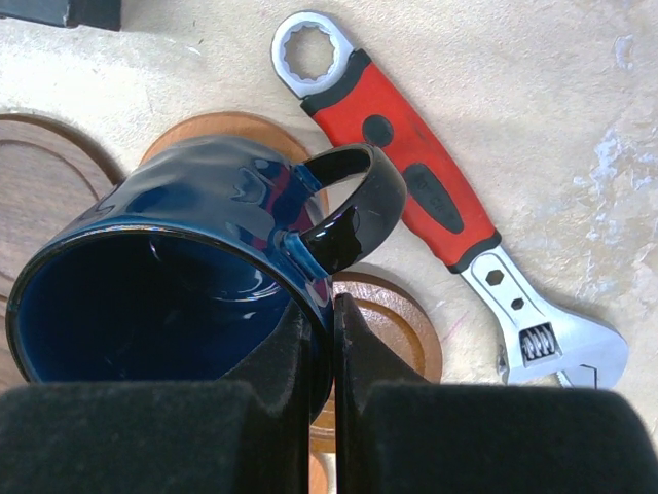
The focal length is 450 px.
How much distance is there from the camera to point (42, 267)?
0.350 feet

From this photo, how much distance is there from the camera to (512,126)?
0.20m

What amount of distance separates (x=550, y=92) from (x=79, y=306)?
0.21 m

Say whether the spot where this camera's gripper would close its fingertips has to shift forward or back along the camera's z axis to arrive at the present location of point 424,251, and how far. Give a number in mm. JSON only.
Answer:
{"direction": "forward", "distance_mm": 76}

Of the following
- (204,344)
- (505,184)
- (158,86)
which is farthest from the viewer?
(505,184)

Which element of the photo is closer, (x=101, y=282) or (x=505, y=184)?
(x=101, y=282)

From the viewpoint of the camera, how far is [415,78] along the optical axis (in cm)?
19.4

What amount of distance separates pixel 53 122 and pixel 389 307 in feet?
0.57

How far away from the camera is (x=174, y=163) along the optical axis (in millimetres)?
130

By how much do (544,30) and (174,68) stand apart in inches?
6.20

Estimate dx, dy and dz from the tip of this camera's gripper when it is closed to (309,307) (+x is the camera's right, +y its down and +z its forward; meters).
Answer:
(-0.003, -0.003, -0.043)

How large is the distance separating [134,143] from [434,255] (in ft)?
0.48

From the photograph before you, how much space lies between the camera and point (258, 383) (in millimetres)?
75

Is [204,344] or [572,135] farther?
[572,135]

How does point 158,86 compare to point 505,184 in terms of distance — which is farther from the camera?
point 505,184

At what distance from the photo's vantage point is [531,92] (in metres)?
0.20

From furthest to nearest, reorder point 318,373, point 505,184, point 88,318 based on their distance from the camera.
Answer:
point 505,184
point 88,318
point 318,373

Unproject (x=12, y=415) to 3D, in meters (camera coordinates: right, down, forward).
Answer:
(-0.024, 0.013, 0.033)

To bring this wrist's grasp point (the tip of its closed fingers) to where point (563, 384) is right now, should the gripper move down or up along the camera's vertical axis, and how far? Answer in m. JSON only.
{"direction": "down", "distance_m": 0.059}

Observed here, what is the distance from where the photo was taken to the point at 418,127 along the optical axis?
188 millimetres

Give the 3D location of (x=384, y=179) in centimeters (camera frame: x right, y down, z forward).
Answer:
(1.5, -1.8, 11.8)

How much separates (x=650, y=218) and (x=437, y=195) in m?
0.12

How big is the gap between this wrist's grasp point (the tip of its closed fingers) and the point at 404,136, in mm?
82

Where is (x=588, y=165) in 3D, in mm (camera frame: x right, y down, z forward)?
(125, -39, 213)

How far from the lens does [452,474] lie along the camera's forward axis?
30 millimetres

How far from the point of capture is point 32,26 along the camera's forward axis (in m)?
0.18

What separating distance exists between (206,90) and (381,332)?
0.14m
